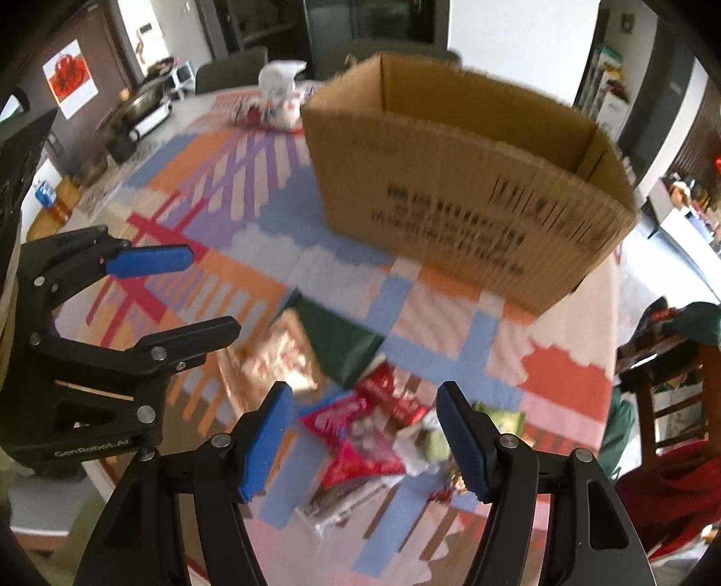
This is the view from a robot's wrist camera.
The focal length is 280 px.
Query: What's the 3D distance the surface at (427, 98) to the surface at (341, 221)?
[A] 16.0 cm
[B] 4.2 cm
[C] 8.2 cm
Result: A
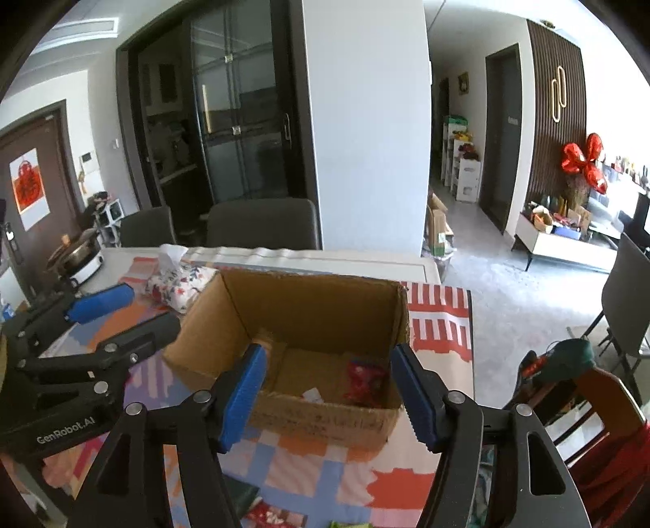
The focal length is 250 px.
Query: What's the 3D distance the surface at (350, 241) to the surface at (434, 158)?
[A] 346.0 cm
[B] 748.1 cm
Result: A
